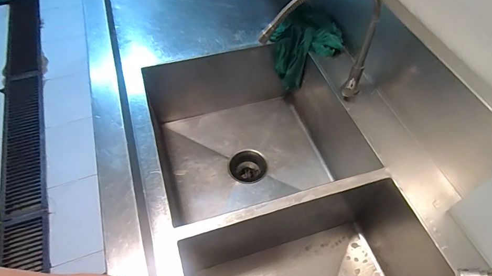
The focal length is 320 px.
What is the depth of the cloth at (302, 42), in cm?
89.0
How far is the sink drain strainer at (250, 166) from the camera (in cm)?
93.5
